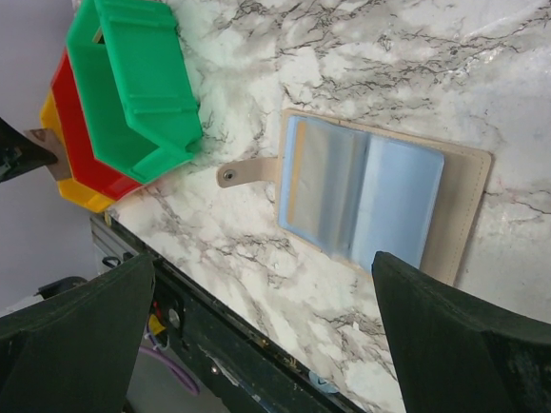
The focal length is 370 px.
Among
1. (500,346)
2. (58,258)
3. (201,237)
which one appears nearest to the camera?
(500,346)

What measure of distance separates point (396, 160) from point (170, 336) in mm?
477

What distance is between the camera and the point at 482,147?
19.7 cm

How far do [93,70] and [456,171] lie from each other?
0.414 m

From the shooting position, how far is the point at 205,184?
41.8cm

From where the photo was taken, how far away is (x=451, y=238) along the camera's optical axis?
0.717ft

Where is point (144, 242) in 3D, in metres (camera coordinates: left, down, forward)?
(0.211, 0.057, 0.600)

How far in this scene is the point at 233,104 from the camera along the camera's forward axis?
1.148 feet

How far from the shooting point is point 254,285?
1.259 ft

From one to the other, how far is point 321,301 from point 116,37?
301 mm

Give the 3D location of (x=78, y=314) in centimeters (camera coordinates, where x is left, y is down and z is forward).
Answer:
(4.8, 2.6, 9.0)

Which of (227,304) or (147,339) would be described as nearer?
(227,304)

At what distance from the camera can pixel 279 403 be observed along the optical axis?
1.288 ft

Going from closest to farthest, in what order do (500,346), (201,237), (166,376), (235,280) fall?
(500,346)
(235,280)
(201,237)
(166,376)

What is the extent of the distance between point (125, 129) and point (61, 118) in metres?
0.139

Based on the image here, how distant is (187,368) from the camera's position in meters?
0.561

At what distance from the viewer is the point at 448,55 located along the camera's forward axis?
20.1 cm

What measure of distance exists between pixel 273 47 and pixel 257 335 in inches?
11.74

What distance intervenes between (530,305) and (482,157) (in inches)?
3.24

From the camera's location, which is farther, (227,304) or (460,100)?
(227,304)

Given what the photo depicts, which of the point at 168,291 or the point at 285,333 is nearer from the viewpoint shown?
the point at 285,333

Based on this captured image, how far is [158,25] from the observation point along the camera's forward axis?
1.242ft

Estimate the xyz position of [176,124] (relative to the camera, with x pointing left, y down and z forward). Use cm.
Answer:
(9.9, -8.2, 37.4)
